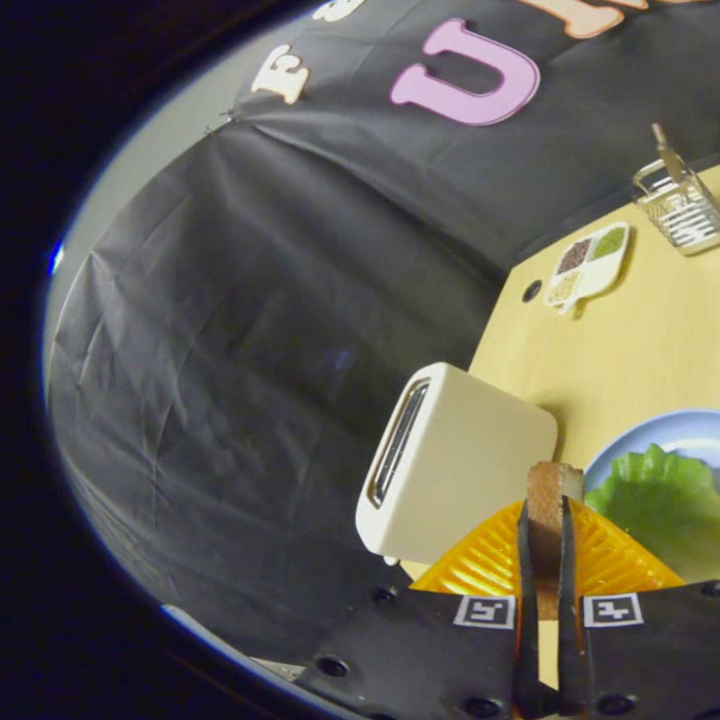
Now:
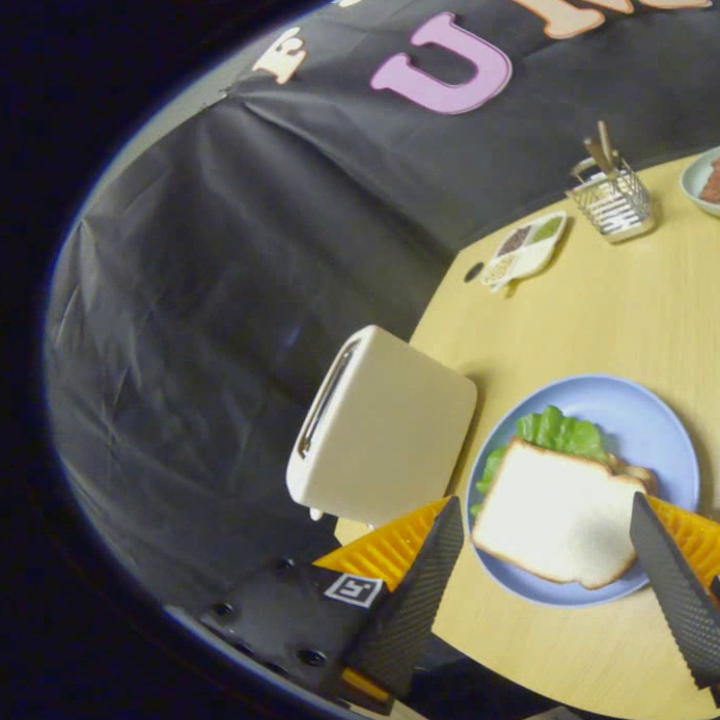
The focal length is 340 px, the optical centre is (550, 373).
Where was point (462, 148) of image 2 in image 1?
[501, 162]
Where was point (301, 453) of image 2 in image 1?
[372, 499]
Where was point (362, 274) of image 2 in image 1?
[413, 298]
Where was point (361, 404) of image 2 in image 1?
[437, 449]
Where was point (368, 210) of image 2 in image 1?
[411, 232]
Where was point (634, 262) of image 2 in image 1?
[714, 277]
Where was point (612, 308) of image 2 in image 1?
[701, 328]
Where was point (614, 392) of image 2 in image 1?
[718, 425]
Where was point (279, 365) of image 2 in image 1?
[334, 397]
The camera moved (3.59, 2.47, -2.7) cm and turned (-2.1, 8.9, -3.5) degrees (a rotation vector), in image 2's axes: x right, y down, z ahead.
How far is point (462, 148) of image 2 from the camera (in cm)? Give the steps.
Match in image 1: (501, 162)
Lens distortion: too large to triangulate
Depth by eye ≈ 61.0 cm
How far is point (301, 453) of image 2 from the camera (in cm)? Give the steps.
Match in image 1: (372, 499)
Lens distortion: too large to triangulate
Depth by eye ≈ 25.6 cm
